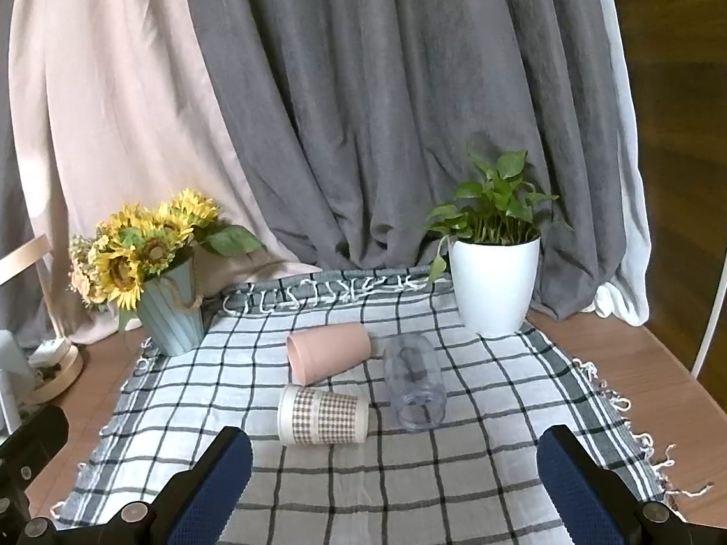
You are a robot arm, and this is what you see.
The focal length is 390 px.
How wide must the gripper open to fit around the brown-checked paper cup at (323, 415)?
About 6.4 centimeters across.
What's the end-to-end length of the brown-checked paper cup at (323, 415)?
Approximately 9.9 centimeters.
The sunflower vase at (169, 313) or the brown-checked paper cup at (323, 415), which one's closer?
The brown-checked paper cup is nearer the lens.
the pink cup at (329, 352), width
That'd be about 7.0 centimeters.
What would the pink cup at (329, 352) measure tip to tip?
Roughly 12.4 centimeters.
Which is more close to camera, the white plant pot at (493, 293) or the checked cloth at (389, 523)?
The checked cloth is nearer.
